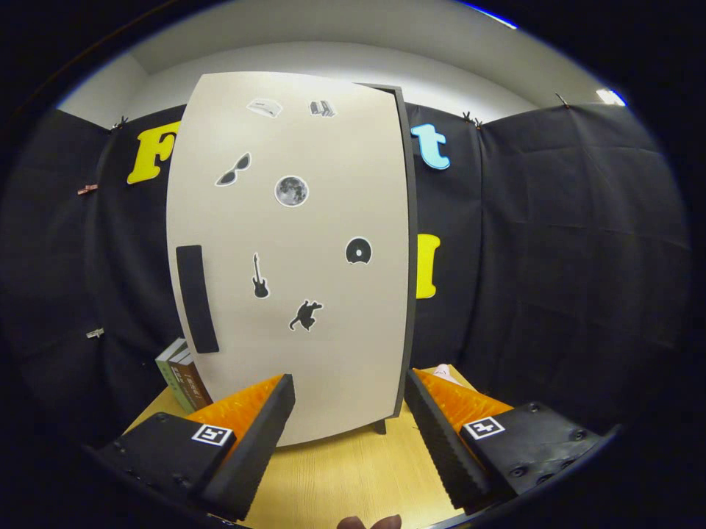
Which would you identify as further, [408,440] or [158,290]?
[158,290]

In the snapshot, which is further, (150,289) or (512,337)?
(512,337)

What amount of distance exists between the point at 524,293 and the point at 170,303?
1463mm

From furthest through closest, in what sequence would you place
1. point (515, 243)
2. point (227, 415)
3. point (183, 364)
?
point (515, 243) → point (183, 364) → point (227, 415)

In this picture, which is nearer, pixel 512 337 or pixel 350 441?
pixel 350 441

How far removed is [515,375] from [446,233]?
884mm

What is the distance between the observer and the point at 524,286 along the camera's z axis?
878 millimetres

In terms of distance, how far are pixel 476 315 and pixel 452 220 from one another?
56.1cm

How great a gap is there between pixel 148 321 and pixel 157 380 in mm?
341

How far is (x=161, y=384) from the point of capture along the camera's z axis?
67.2cm

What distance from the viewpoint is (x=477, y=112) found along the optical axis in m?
0.977

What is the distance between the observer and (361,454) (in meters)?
0.417

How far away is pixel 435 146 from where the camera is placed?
0.934 metres

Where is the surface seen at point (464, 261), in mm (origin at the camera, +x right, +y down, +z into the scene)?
(522, -18, 1048)

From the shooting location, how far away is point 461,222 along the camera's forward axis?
101.5 cm

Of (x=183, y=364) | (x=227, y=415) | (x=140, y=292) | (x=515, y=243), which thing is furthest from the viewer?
(x=515, y=243)

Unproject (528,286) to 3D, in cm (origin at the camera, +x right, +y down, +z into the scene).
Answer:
(77.5, 9.9, 85.7)

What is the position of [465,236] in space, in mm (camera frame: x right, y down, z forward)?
(520, -150, 1030)

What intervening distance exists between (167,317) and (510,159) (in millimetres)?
1638

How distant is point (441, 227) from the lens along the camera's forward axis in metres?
1.001

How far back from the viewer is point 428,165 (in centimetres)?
94.1

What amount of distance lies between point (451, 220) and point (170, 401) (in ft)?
4.676

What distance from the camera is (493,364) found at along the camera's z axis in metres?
1.003
